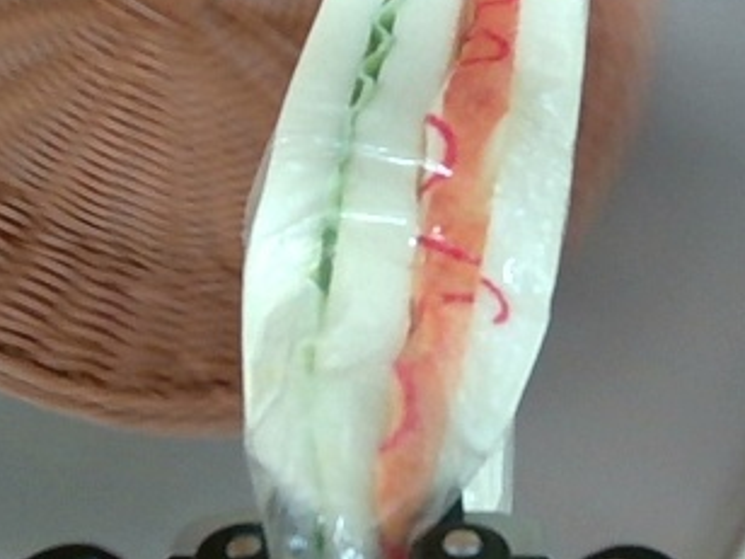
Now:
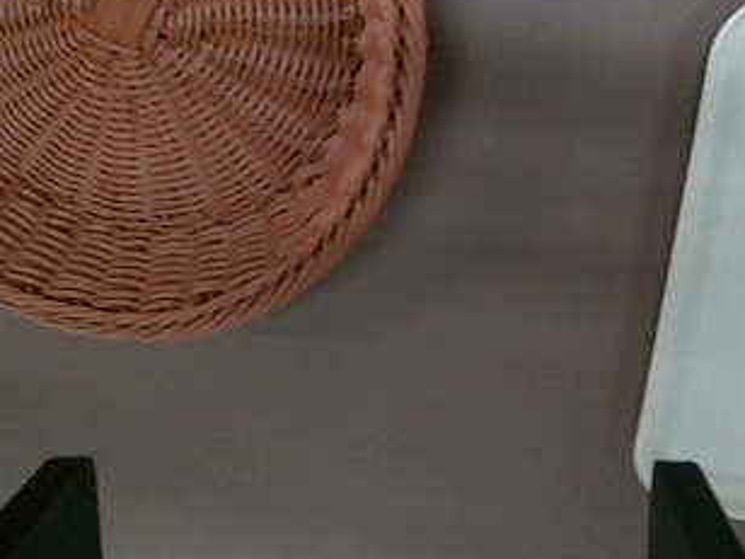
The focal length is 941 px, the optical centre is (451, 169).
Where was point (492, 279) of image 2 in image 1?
[570, 415]
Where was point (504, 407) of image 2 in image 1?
out of view
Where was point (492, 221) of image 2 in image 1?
[592, 344]
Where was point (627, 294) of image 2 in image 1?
[735, 466]
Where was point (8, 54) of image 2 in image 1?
out of view
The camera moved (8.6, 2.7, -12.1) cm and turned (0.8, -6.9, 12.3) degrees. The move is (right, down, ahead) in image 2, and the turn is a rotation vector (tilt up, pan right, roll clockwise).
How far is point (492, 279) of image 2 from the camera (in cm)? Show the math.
Match in image 1: (570, 415)
Lens distortion: small
Corrected for the turn = (570, 415) rotated by (-0.8, 6.9, -12.3) degrees = (741, 391)
Disparity in x = 741 - 492 = 249 px
Pixels from centre = 741 - 451 = 290 px
Depth = (focal length × move right - pixels from centre × move ahead) / disparity = (941 × 8.6 - 290 × (-12.1)) / 249 = (8092.6 - (-3509)) / 249 = 11601.6 / 249 = 46.6 cm
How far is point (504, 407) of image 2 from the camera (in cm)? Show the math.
Match in image 1: out of view, so can't triangulate
Depth by eye ≈ 48.8 cm
